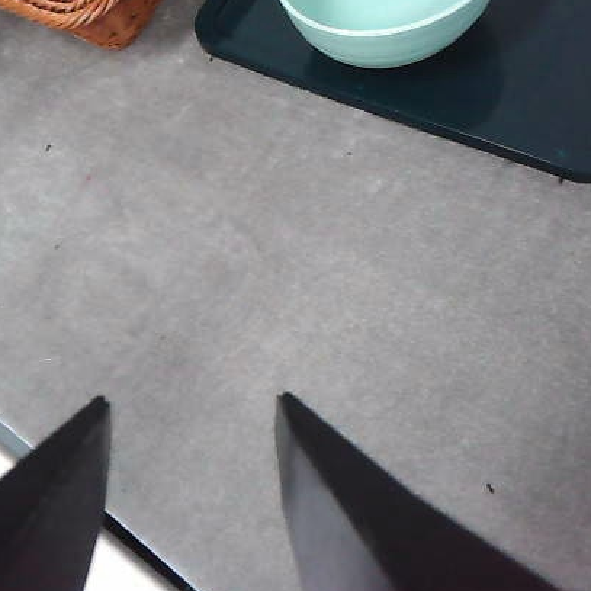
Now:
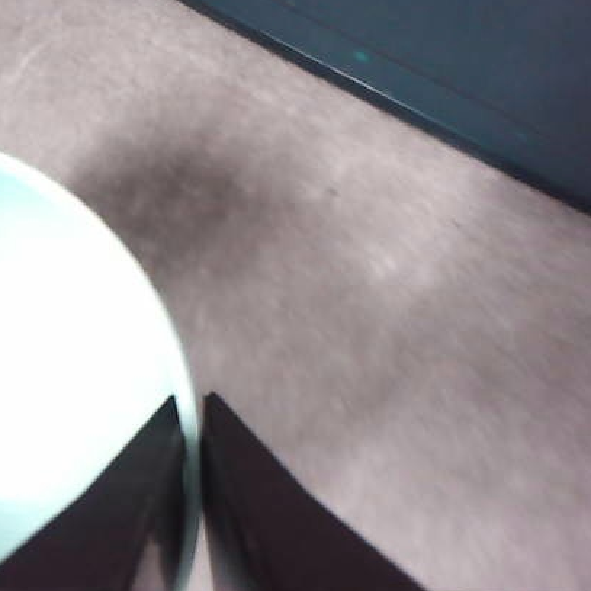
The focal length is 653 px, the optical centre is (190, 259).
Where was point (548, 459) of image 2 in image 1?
[466, 268]
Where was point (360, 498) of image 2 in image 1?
[365, 298]
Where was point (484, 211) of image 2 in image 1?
[427, 155]
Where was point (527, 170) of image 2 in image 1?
[446, 131]
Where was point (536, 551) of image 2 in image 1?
[462, 313]
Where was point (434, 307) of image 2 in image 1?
[403, 202]
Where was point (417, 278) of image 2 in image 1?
[393, 189]
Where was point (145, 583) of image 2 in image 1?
on the gripper
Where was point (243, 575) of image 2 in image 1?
on the gripper
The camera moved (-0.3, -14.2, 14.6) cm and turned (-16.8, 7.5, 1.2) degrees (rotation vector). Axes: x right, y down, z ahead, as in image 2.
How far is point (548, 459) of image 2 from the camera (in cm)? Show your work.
Same point in image 1: (466, 268)
Lens distortion: small
Without the rotation = (466, 268) rotated by (16.8, -7.5, -1.2) degrees = (376, 71)
Disparity in y = 71 - 459 = -388 px
Pixels from centre = 71 - 259 = -188 px
Depth = (focal length * move down - pixels from centre * move ahead) / disparity = (653 * (-14.2) - (-188) * 14.6) / (-388) = (-9272.6 - (-2744.8)) / (-388) = -6527.8 / (-388) = 16.8 cm
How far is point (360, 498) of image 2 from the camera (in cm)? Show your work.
Same point in image 1: (365, 298)
Lens distortion: small
Without the rotation = (365, 298) rotated by (16.8, -7.5, -1.2) degrees = (278, 102)
Disparity in y = 102 - 498 = -396 px
Pixels from centre = 102 - 259 = -157 px
Depth = (focal length * move down - pixels from centre * move ahead) / disparity = (653 * (-14.2) - (-157) * 14.6) / (-396) = (-9272.6 - (-2292.2)) / (-396) = -6980.4 / (-396) = 17.6 cm
